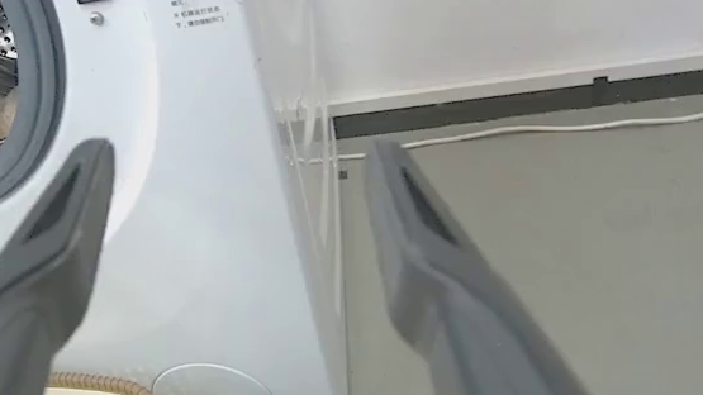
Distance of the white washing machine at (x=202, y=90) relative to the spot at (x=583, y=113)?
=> 758mm
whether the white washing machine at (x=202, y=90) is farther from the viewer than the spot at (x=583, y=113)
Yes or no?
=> no
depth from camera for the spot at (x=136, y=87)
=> 390mm
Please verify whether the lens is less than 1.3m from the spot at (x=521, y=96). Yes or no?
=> yes
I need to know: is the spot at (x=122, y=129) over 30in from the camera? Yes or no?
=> no
